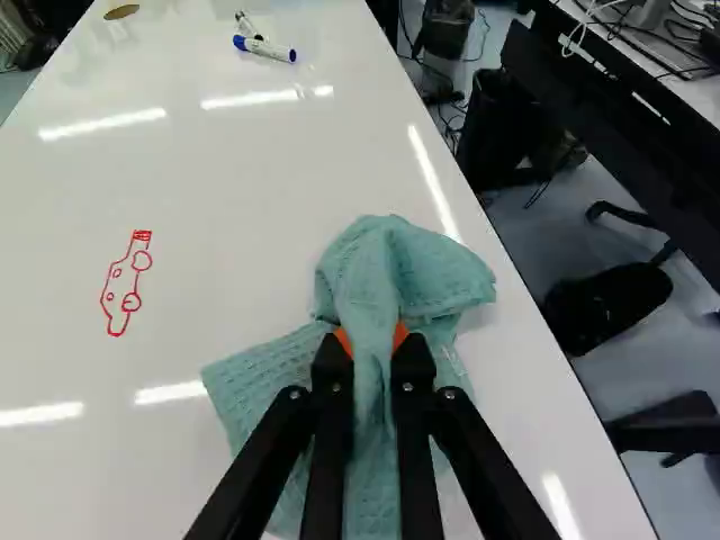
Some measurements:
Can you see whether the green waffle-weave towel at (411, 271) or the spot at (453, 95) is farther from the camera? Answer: The spot at (453, 95)
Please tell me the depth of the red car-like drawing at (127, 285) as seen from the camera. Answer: Approximately 23.3 centimeters
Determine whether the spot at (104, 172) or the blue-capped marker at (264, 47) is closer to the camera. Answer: The spot at (104, 172)
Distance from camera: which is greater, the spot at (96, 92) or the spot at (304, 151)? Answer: The spot at (96, 92)
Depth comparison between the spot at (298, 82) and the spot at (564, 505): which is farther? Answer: The spot at (298, 82)
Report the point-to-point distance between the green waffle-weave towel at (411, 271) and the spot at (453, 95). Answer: Approximately 193.9 centimeters
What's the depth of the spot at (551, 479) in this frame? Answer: Approximately 16.8 centimeters
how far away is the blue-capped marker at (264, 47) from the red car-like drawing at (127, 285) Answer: Approximately 41.0 centimeters
